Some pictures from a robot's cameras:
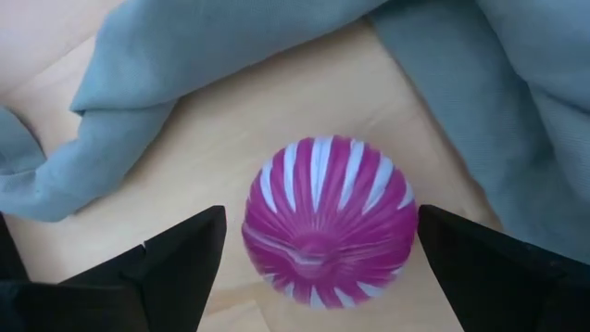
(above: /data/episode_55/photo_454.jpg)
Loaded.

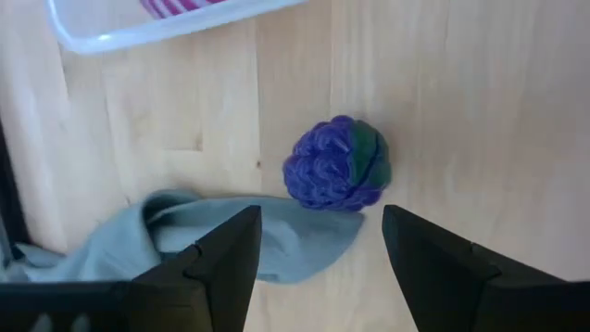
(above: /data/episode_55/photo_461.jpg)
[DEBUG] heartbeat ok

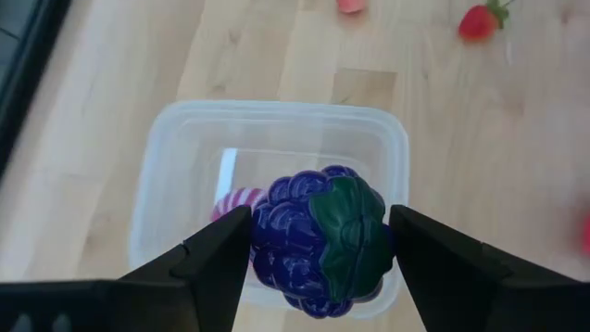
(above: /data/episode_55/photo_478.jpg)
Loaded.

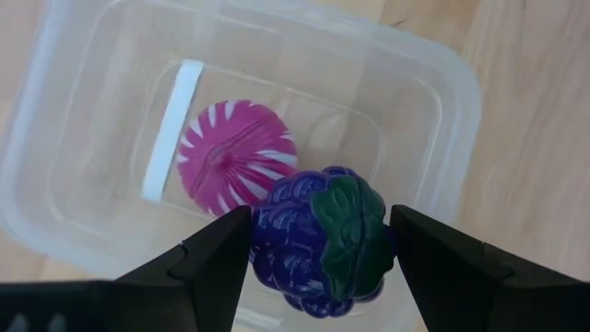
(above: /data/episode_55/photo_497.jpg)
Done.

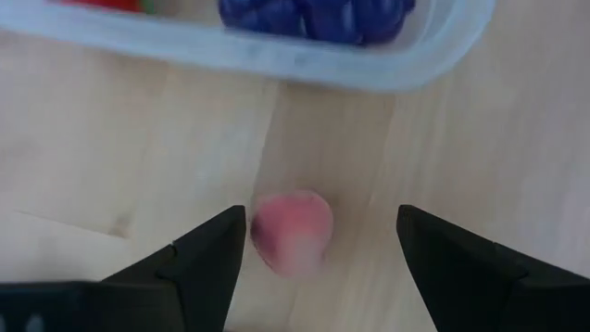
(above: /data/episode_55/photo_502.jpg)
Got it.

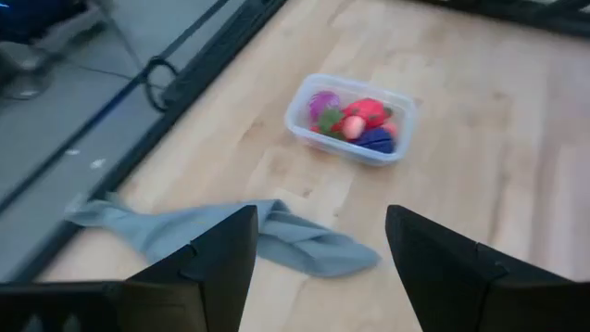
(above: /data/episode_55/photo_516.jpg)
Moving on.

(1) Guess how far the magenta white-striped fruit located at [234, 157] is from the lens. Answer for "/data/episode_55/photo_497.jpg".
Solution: About 130 millimetres.
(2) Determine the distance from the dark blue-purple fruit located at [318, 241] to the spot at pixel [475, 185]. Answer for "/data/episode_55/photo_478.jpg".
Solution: About 173 millimetres, straight-line.
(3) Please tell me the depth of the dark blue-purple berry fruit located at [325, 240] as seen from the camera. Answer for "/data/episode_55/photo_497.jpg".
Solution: About 89 millimetres.
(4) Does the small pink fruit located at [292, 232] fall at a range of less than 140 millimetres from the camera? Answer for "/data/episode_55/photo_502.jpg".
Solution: yes
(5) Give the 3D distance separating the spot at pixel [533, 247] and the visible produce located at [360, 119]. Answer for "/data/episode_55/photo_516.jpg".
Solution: The distance is about 275 millimetres.
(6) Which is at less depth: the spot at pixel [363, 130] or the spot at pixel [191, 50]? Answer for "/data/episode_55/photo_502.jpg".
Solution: Closer: the spot at pixel [191, 50]
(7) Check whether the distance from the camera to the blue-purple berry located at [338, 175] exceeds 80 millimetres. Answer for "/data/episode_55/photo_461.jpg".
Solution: yes
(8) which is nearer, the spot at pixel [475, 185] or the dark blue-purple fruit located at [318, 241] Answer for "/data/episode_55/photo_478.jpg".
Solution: That's the dark blue-purple fruit located at [318, 241].
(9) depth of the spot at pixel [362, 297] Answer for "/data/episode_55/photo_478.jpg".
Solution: It's 92 millimetres away.
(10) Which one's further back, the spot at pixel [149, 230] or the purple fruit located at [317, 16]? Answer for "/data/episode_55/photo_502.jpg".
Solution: Probably the spot at pixel [149, 230].
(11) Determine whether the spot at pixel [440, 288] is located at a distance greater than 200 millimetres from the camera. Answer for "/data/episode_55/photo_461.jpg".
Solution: no
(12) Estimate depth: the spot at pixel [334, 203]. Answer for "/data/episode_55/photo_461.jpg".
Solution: I'd say 144 millimetres.
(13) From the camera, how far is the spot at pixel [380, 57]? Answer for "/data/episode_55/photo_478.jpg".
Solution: The camera is 246 millimetres from the spot at pixel [380, 57].
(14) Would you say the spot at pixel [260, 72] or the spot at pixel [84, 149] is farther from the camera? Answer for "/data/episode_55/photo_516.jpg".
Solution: The farther one is the spot at pixel [84, 149].
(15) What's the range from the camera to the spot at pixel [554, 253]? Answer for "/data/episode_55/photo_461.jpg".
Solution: Approximately 150 millimetres.
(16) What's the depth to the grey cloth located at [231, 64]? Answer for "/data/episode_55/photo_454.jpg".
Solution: 104 millimetres.
